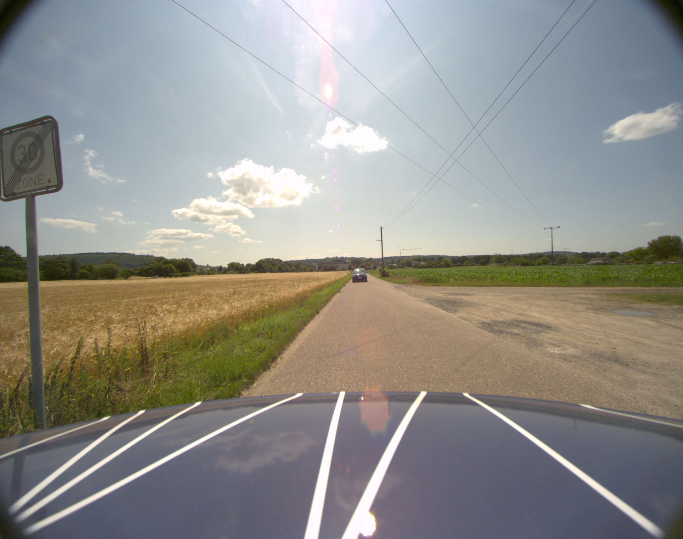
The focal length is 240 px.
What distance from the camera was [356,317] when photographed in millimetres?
8340

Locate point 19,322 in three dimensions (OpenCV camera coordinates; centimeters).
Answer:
(-862, 135, 640)

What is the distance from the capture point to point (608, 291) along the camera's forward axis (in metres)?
14.1

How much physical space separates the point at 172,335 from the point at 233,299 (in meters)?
4.31

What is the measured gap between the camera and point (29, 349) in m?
4.16

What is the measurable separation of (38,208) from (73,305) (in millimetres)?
14667

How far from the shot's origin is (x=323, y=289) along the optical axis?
62.4 feet

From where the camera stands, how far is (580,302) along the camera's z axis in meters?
10.8

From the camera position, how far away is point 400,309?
399 inches

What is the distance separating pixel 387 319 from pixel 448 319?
208cm

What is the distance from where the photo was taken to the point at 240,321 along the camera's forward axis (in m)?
6.68

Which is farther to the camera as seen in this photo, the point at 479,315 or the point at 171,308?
the point at 479,315

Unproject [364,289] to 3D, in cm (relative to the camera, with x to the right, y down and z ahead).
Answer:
(171, 141, 1906)

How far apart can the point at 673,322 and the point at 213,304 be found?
14.8 m

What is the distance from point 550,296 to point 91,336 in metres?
18.4

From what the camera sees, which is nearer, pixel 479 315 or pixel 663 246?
pixel 479 315

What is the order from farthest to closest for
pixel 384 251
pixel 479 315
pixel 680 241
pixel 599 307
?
pixel 680 241
pixel 384 251
pixel 599 307
pixel 479 315

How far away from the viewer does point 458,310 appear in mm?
9596

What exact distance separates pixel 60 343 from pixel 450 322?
30.4 feet

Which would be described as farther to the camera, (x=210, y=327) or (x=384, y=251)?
(x=384, y=251)

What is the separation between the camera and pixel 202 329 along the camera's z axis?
17.9ft

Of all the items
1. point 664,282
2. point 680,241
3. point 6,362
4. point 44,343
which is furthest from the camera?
point 680,241

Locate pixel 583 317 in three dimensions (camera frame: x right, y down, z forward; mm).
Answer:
(8087, 1522, 8069)
